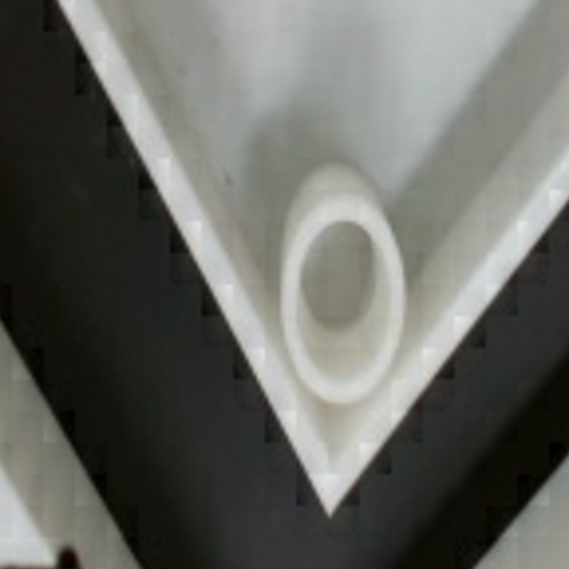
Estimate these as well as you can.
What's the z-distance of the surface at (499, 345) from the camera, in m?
0.20 meters

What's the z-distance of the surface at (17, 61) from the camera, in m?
0.18 meters

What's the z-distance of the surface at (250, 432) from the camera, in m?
0.20 meters

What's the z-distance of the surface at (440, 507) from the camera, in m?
0.20 meters

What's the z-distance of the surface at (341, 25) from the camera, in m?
0.18 meters

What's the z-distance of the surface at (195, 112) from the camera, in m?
0.18 meters

